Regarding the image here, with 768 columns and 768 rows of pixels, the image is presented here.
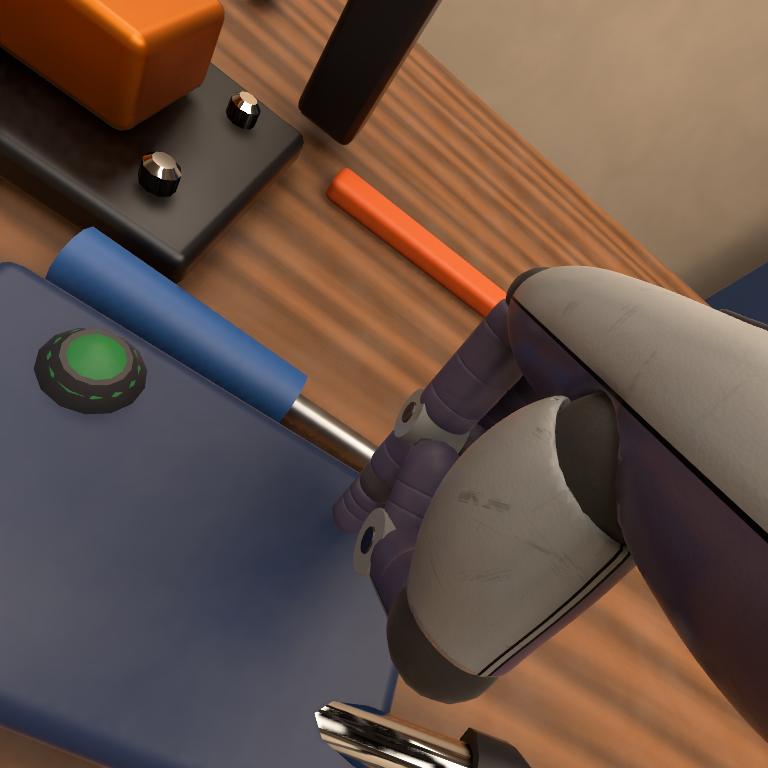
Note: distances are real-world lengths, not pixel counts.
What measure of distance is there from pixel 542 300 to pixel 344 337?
241 millimetres

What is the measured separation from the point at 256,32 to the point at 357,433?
404 mm

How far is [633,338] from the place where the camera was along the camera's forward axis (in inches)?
3.22

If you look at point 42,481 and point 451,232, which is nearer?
point 42,481

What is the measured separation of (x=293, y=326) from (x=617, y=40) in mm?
2285

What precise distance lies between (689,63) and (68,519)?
99.62 inches

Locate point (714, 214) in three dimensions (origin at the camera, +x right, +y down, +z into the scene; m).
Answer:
(1.476, -0.757, 2.309)

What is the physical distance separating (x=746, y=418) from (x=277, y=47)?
0.539 m

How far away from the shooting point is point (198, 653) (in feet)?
0.511

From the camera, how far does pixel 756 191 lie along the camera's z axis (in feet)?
7.219

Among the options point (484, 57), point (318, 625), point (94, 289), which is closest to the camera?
point (318, 625)

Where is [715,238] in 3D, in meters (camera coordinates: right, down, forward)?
(1.526, -0.670, 2.379)

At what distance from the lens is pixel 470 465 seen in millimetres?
89

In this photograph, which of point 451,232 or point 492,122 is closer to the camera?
point 451,232

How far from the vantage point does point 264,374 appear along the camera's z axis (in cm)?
25.1

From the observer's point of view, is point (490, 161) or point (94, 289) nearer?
point (94, 289)

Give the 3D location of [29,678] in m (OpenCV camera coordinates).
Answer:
(-0.091, 0.076, 0.133)

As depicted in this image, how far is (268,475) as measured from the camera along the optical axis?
19.6 centimetres

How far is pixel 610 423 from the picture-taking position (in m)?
0.077

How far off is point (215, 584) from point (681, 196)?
8.810ft

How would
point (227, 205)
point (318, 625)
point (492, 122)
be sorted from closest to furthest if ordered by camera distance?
point (318, 625) → point (227, 205) → point (492, 122)

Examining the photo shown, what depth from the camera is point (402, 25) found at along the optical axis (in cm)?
34.2

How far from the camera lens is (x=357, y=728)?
0.542 feet
